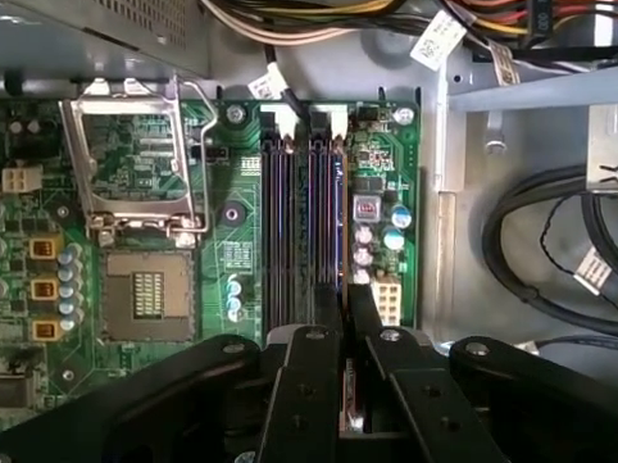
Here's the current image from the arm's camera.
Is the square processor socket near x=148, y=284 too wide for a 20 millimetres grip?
yes

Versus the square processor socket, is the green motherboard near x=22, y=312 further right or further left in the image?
left

